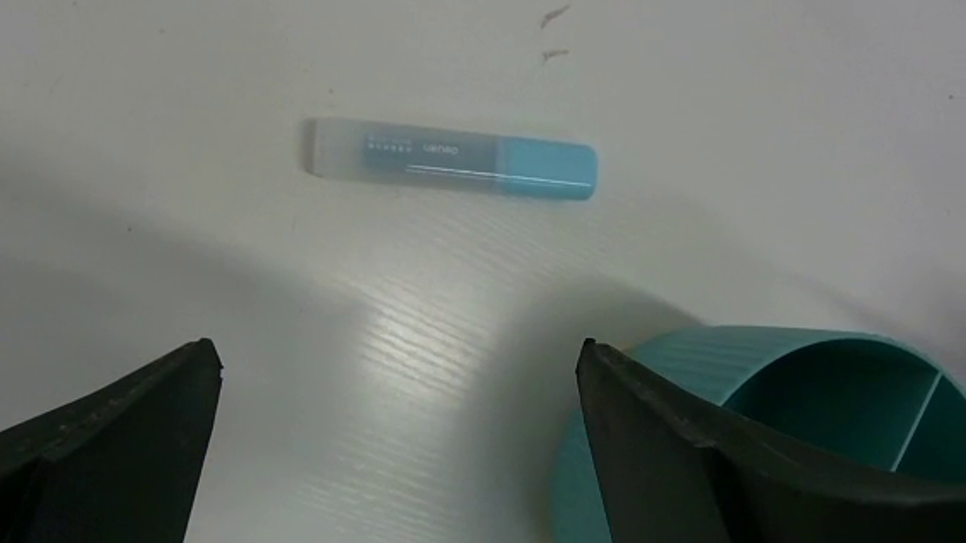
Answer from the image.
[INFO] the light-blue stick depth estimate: 264mm.
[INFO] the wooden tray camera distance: Not in frame.
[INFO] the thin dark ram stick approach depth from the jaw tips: Not in frame.
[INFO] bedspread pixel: No bedspread in this image.
